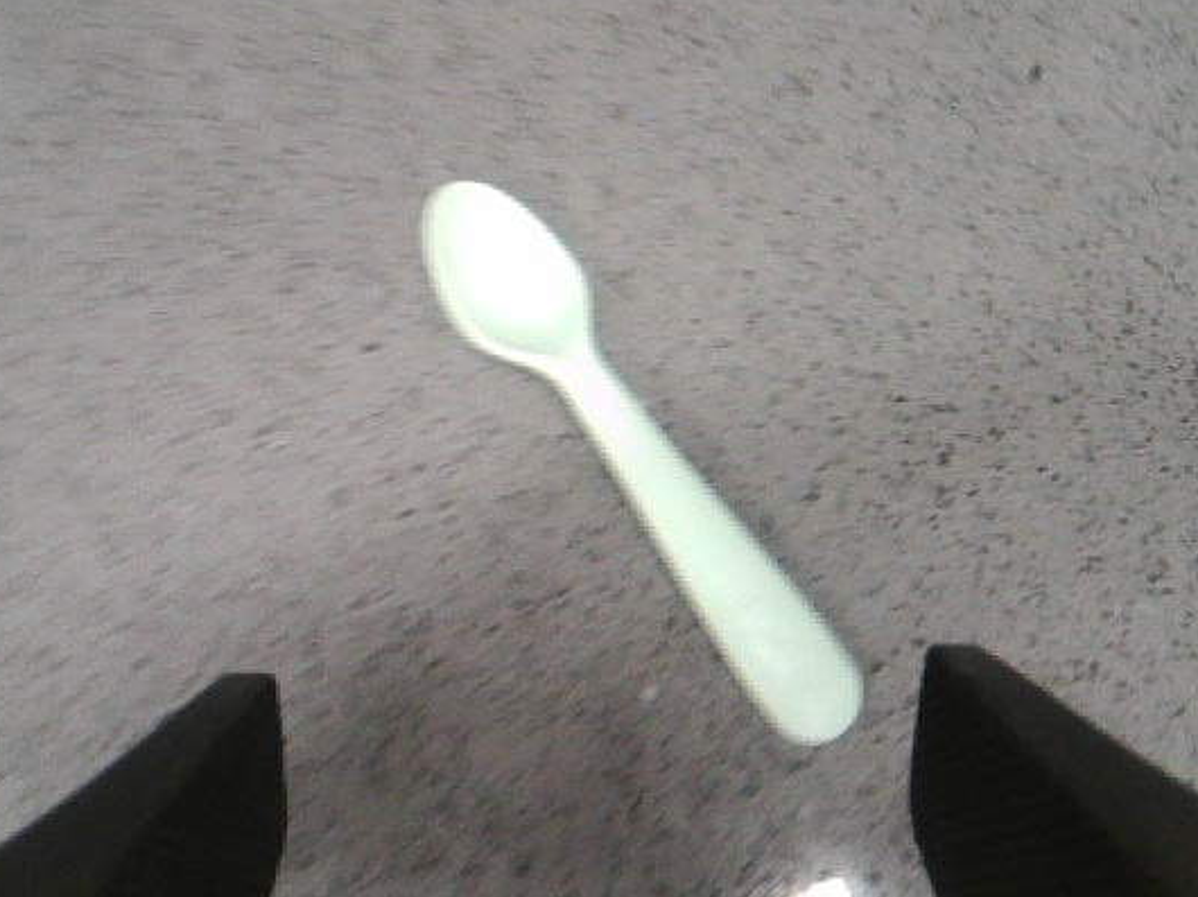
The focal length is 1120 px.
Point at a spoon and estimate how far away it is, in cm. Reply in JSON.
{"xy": [511, 285], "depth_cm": 27.6}
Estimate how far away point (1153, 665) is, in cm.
25.6
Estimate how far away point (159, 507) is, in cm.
26.6
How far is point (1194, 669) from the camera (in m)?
0.256
